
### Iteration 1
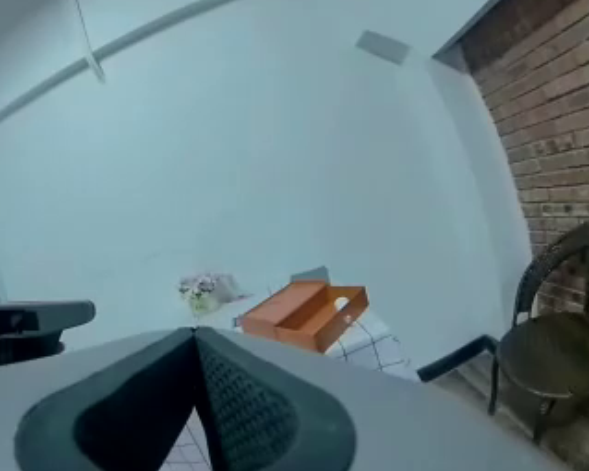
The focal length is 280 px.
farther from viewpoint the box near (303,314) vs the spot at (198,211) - The spot at (198,211)
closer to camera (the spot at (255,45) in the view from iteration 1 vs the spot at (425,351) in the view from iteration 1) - The spot at (255,45) in the view from iteration 1

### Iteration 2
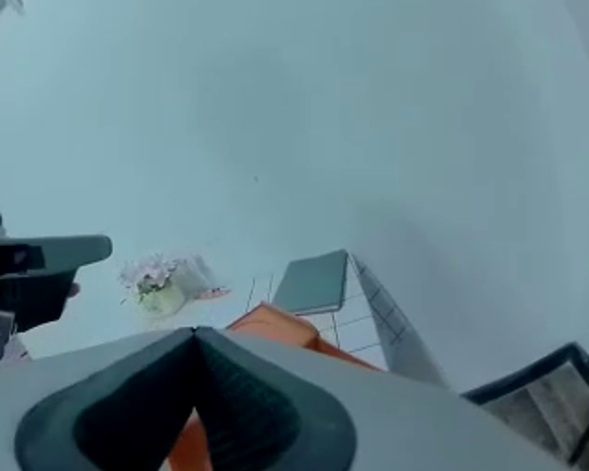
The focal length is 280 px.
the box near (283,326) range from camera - 17 in
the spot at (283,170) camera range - 28 in
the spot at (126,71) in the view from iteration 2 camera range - 24 in
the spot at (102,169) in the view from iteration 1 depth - 41 in
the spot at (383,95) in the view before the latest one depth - 48 in
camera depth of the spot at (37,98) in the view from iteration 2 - 24 in
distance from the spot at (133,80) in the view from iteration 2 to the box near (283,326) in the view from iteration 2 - 29 in
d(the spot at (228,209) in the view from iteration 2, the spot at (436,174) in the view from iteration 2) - 21 in
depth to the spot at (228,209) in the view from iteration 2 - 29 in
